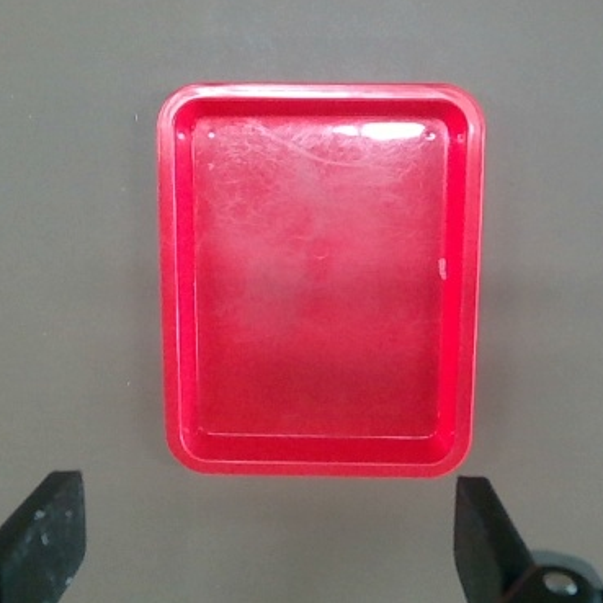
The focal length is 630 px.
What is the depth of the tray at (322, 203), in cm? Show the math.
Physical span ≈ 33.1 cm
Edge pixels: (321, 85), (321, 473)
Span in pixels = 473 - 85 = 388 px
Distance from the camera = focal length × physical span / span in pixels = 630 × 33.1 / 388 = 53.7 cm
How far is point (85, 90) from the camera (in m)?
0.54
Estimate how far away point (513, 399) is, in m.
0.57
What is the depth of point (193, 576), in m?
0.60
